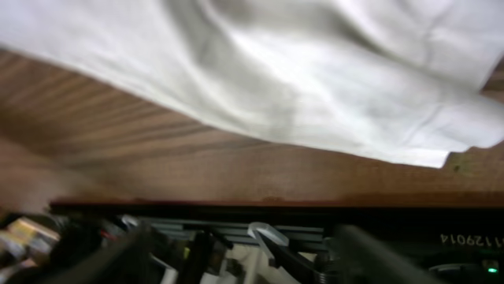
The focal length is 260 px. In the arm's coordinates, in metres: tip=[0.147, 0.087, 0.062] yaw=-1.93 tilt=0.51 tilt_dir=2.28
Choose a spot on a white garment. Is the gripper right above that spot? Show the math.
White garment: at (349, 76)
Spot straight below the gripper: (283, 110)
Offset right in the image ~ 0.026 m
Offset up in the image ~ 0.027 m
Image right, in the arm's axes = (cos(yaw), sin(yaw)) = (cos(-1.93), sin(-1.93)) = (-0.352, -0.936)
Image up, in the arm's axes = (-sin(yaw), cos(yaw)) = (0.936, -0.352)
Move = offset right * image right + offset up * image up = 0.026 * (-0.352, -0.936) + 0.027 * (0.936, -0.352) = (0.016, -0.034) m
Target = tip + move = (0.147, 0.087) + (0.016, -0.034) = (0.163, 0.053) m
Distance to move = sqrt(0.016**2 + (-0.034)**2) = 0.038 m
Lined up (within 0.02 m)? 0.038 >= 0.02, so no
